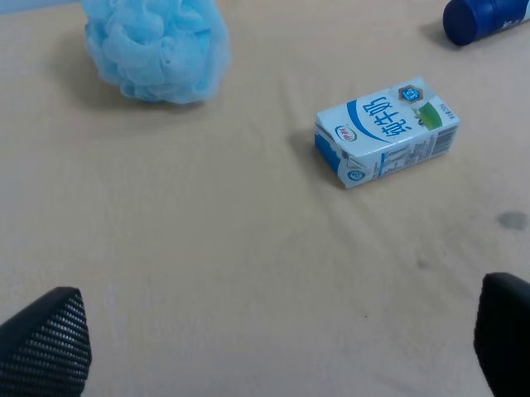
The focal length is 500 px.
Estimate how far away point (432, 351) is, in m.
0.36
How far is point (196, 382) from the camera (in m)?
0.36
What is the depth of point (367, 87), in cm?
52.3
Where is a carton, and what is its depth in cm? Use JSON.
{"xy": [385, 132], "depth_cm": 43.0}
